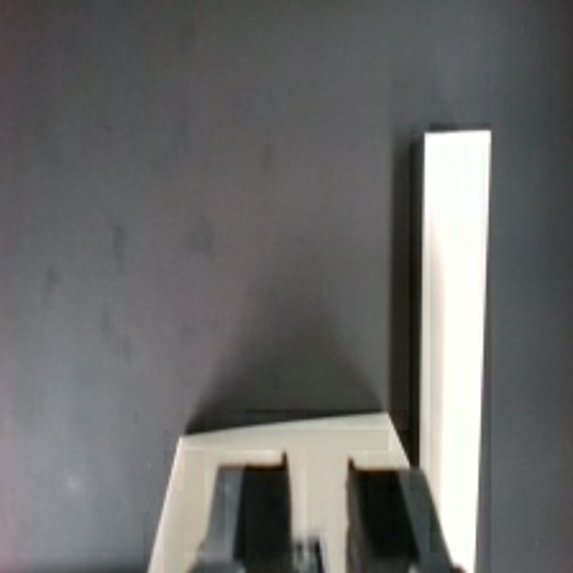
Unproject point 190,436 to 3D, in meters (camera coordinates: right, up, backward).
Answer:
(-0.057, -0.050, -0.231)

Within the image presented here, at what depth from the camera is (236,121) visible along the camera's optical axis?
0.21m

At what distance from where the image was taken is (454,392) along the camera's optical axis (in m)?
0.21

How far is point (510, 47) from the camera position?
0.22 meters

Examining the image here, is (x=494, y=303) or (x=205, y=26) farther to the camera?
(x=494, y=303)

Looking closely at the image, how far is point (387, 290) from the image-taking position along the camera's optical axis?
23.3cm

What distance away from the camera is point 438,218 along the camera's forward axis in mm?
210

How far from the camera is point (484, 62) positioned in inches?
8.79

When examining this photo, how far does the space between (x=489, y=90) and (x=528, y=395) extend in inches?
4.20

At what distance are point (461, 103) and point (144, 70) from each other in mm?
171

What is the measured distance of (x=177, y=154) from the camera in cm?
21.5

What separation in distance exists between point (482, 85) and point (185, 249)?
0.562ft

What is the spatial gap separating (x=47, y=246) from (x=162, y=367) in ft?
0.23

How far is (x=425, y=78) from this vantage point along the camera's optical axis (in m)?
0.22

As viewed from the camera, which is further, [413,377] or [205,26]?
[413,377]

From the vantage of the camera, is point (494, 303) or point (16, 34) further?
point (494, 303)

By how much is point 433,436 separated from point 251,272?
0.371 feet

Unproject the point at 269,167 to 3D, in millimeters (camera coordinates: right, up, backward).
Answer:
(-11, 35, -220)

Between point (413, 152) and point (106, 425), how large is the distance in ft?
0.63

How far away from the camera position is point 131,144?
0.21 metres

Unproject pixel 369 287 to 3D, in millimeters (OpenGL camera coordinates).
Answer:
(45, -2, -232)
